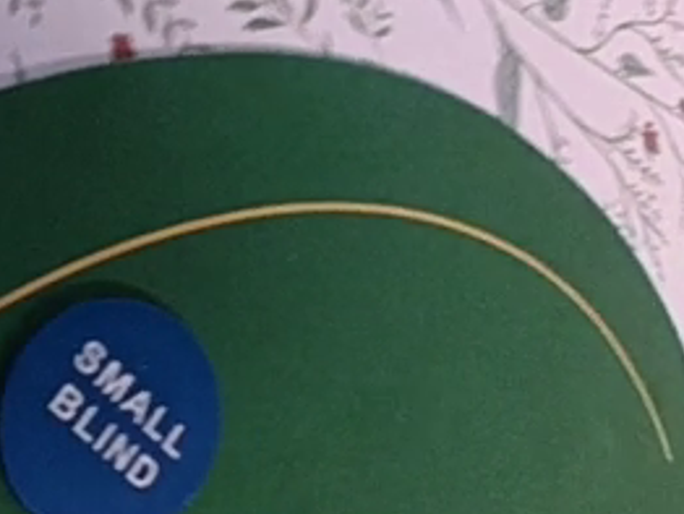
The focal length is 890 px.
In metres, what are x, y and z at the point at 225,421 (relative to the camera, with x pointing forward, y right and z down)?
(0.188, -0.024, 0.035)

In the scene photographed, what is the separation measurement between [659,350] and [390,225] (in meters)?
0.157

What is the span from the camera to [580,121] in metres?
0.301

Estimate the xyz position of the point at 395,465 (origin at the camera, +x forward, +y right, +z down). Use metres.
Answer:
(0.223, 0.015, 0.053)

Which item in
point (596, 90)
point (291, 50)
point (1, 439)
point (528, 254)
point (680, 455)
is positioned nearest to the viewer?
point (1, 439)

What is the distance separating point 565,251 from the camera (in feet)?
0.930

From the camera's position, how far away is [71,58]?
0.168m

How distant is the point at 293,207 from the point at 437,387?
2.63 inches

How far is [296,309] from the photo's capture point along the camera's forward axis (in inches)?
7.99

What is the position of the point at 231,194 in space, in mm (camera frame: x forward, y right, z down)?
(192, -24, -14)

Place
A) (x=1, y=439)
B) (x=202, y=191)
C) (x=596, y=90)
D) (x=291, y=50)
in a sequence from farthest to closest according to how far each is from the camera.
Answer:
(x=596, y=90)
(x=291, y=50)
(x=202, y=191)
(x=1, y=439)

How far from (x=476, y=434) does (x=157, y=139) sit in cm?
12.6

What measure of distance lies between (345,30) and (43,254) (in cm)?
10.3

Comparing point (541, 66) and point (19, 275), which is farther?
point (541, 66)

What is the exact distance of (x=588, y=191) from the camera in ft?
0.986

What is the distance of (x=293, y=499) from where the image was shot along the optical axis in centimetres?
19.9

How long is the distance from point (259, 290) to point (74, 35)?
6.8cm

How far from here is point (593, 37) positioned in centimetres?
31.4

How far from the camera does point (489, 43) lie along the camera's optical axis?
0.266m

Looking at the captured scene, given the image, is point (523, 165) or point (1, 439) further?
point (523, 165)

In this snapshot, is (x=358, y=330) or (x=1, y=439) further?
(x=358, y=330)

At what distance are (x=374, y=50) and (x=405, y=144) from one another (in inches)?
1.02

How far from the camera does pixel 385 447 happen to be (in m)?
0.221
